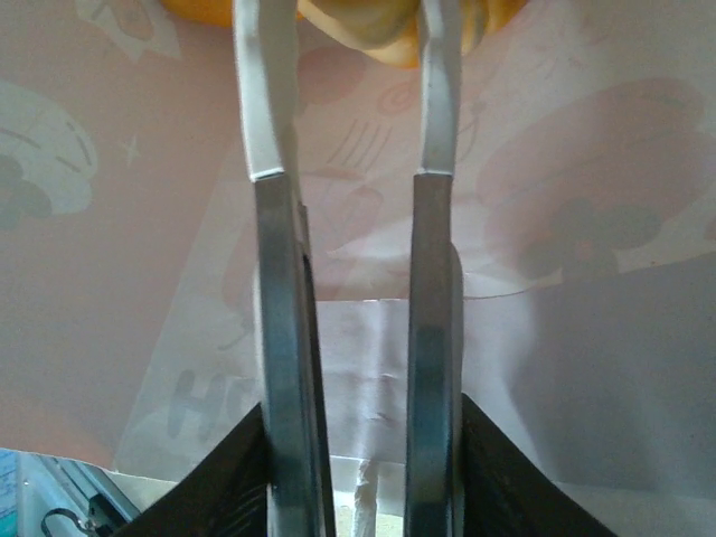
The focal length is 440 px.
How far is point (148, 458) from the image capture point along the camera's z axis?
0.11m

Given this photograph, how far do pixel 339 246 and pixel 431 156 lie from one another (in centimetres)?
6.2

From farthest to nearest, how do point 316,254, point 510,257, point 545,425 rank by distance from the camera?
point 316,254
point 510,257
point 545,425

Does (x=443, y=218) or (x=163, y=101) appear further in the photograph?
(x=163, y=101)

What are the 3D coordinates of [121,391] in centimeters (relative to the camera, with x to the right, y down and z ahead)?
(-6.5, 3.4, 11.9)

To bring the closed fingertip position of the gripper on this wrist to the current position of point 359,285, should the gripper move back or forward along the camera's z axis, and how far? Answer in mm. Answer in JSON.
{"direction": "forward", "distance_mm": 37}

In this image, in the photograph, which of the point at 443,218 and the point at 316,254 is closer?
the point at 443,218

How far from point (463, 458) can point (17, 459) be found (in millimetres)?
803

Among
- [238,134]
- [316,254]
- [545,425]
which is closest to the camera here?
[545,425]

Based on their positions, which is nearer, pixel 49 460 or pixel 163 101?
pixel 163 101

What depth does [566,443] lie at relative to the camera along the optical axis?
9.6 cm

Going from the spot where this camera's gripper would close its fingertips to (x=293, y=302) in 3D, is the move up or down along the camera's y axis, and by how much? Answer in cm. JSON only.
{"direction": "up", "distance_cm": 2.6}

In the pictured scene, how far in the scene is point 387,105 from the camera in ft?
0.54

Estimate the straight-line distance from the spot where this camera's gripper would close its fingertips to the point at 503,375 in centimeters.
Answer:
3.7

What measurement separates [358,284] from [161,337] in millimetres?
61

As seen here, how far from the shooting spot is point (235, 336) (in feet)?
0.44

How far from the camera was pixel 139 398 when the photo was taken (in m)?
0.12

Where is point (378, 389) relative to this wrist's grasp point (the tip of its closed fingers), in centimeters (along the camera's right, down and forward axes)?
(0.4, 0.0, 2.2)

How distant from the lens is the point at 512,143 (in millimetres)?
134

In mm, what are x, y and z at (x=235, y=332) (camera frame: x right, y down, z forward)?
(-37, 20, 134)

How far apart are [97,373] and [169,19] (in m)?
0.13

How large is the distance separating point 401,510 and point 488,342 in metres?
0.05

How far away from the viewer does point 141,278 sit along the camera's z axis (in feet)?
0.44

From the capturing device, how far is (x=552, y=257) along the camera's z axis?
114 mm

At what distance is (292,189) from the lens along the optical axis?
0.08 m

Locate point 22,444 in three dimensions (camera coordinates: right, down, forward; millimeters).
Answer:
(-79, 42, 102)

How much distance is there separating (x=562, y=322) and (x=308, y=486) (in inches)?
2.76
